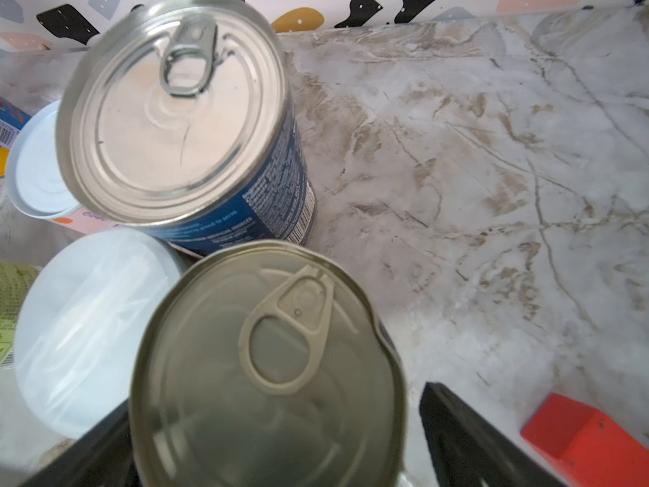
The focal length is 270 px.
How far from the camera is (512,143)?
19.5 centimetres

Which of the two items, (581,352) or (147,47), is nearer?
(147,47)

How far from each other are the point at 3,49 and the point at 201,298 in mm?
457

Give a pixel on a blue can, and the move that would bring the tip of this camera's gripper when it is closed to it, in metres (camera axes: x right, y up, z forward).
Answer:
(180, 113), offset (-0.041, 0.093, -0.003)

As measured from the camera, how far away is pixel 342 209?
0.192 meters

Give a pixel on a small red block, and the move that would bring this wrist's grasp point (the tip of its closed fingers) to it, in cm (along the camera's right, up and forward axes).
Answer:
[593, 442], offset (12.4, -3.0, 3.7)

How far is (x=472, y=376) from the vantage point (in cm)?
16.6

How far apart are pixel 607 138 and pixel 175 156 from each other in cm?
25.1

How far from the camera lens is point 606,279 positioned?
0.174m

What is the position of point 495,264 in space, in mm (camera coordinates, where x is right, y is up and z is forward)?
(102, -12, 179)

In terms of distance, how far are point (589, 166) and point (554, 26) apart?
0.103 meters

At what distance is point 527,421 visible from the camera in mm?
160

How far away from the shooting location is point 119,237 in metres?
0.103

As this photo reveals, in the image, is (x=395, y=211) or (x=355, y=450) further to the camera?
(x=395, y=211)

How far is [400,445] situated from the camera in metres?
0.068

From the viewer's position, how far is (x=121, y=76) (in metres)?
0.096

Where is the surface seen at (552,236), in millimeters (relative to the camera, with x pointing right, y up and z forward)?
(135, 4, 181)

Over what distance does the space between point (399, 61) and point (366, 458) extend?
23.7 centimetres

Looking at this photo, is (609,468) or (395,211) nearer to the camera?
(609,468)

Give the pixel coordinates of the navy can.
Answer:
[269,367]
